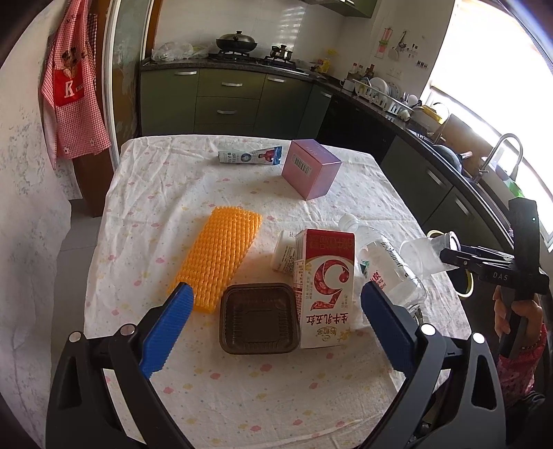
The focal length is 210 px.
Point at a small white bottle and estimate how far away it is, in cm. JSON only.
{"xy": [284, 250], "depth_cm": 23.4}
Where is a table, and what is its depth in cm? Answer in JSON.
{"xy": [145, 221], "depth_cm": 25.2}
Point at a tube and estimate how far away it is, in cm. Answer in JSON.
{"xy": [251, 156], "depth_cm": 37.8}
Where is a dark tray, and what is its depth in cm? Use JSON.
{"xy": [258, 319], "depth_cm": 20.6}
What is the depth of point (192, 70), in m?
1.018
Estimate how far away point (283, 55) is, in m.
1.312
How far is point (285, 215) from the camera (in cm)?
32.4
